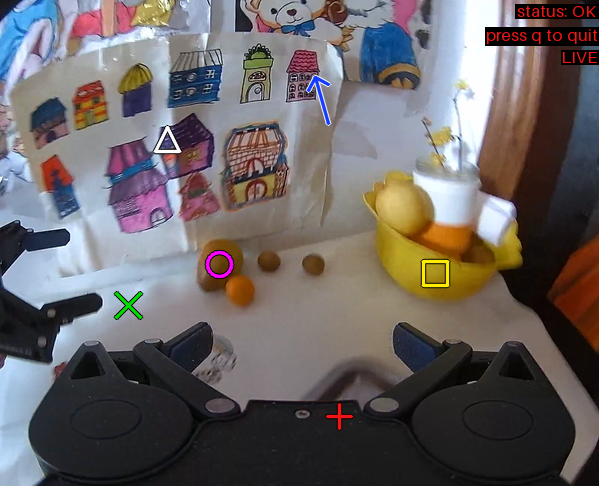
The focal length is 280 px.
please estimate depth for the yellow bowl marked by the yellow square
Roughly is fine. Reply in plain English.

The camera depth at the yellow bowl marked by the yellow square is 278 mm.

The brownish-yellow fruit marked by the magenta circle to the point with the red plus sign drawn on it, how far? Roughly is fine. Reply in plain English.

Measured point to point, the brownish-yellow fruit marked by the magenta circle and the point with the red plus sign drawn on it are 281 mm apart.

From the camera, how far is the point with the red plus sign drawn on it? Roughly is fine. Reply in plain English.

The point with the red plus sign drawn on it sits 54 mm from the camera.

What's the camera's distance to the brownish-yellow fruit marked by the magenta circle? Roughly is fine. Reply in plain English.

Looking through the camera, the brownish-yellow fruit marked by the magenta circle is about 314 mm away.

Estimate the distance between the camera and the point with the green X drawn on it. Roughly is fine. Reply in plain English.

From the lens, the point with the green X drawn on it is about 305 mm away.

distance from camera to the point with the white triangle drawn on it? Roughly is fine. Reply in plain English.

The point with the white triangle drawn on it appears at a camera distance of 248 mm.

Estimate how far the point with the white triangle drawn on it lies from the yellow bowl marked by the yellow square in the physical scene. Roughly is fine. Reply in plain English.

From the yellow bowl marked by the yellow square to the point with the white triangle drawn on it it is 316 mm.

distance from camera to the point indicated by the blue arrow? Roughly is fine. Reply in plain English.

The camera sees the point indicated by the blue arrow at a depth of 265 mm.

